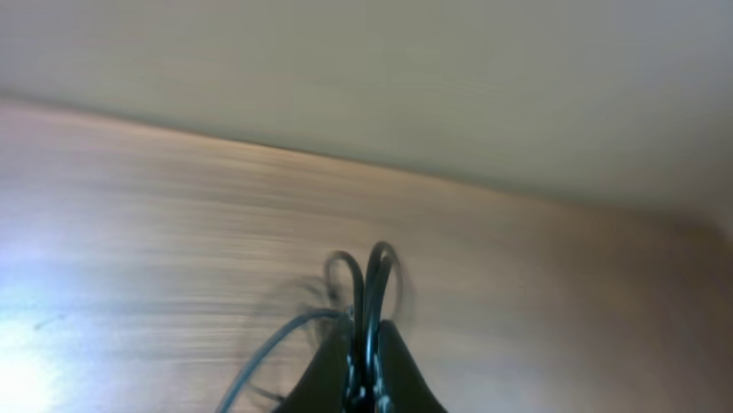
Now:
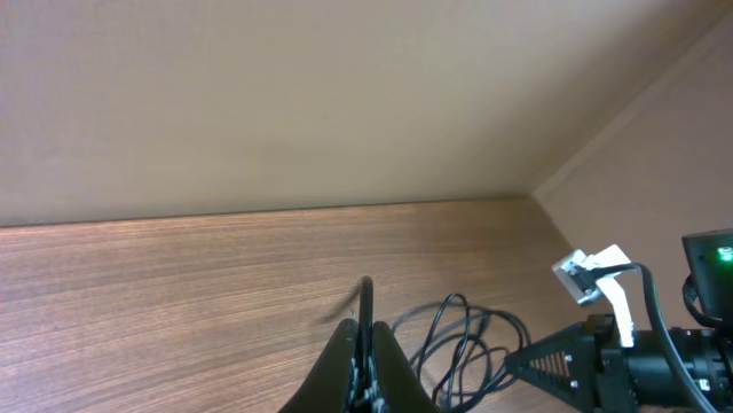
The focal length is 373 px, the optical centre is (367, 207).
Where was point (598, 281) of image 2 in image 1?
out of view
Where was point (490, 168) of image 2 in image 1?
[669, 178]
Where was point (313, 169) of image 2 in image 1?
[445, 129]
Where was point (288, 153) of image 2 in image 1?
[422, 103]
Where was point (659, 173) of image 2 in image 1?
out of view
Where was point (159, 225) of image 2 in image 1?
[273, 154]
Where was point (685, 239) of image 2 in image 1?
moved
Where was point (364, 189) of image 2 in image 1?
[497, 168]
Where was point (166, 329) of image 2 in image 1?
[254, 261]
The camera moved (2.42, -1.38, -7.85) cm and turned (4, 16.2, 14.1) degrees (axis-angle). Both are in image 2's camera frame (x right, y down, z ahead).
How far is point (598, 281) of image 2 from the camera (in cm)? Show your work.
In image 1: out of view, so can't triangulate
Depth ≈ 29.4 cm
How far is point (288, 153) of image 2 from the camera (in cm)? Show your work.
In image 1: (422, 103)
Lens distortion: small
With the camera's turn undone = (422, 103) rotated by (-4, -16.2, -14.1) degrees = (293, 133)
Shift in y = 133 − 153 = -20 px
Pixels from centre = 133 − 207 = -74 px
Depth = (focal length × move down − pixels from centre × move ahead) ÷ shift = (373 × (-1.38) − (-74) × (-7.85)) ÷ (-20) = (-514.74 − 580.9) ÷ (-20) = -1095.64 ÷ (-20) = 54.8 cm
